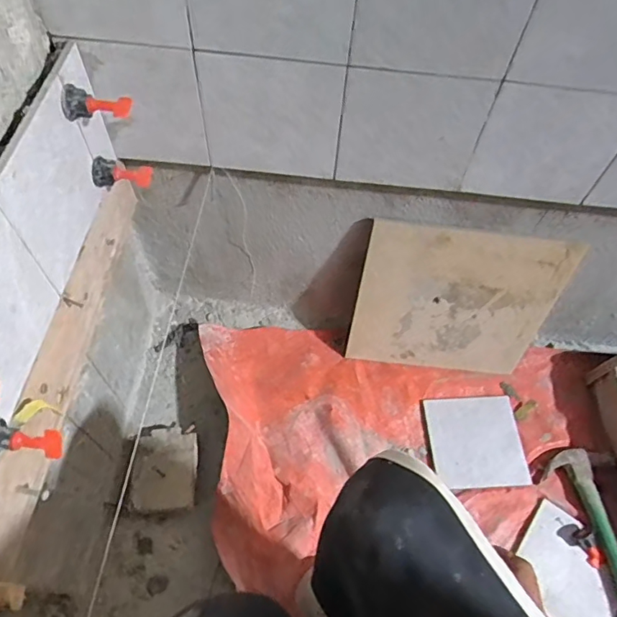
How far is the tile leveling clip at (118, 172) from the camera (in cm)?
57.5
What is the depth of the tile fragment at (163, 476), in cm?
78.0
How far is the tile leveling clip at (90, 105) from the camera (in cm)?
49.5
